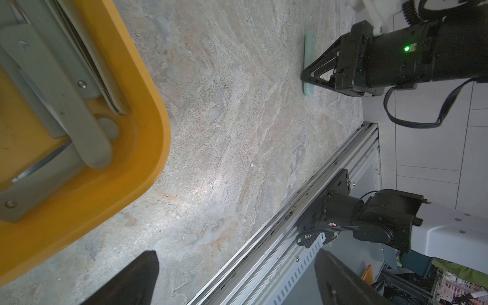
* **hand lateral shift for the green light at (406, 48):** Right by 8 in
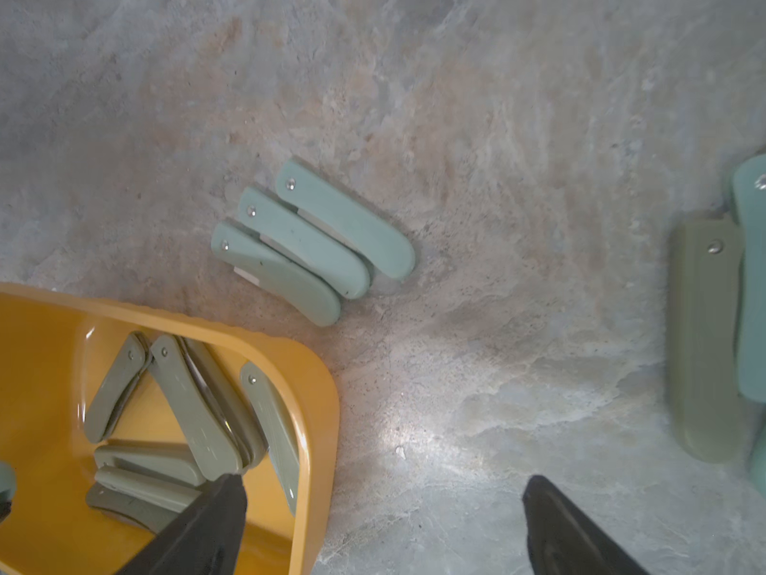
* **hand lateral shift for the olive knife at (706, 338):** Right by 6 in
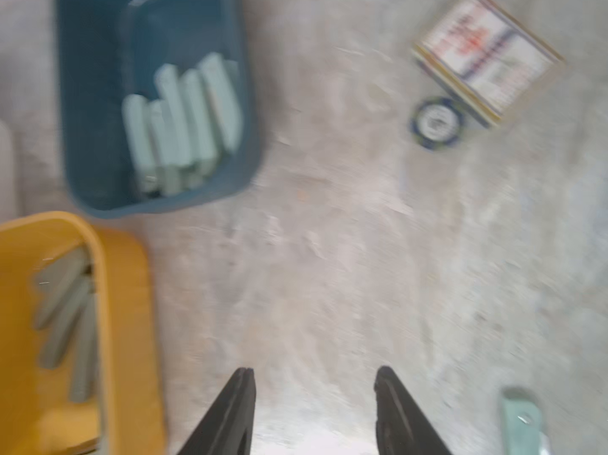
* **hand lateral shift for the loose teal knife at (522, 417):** Right by 6 in
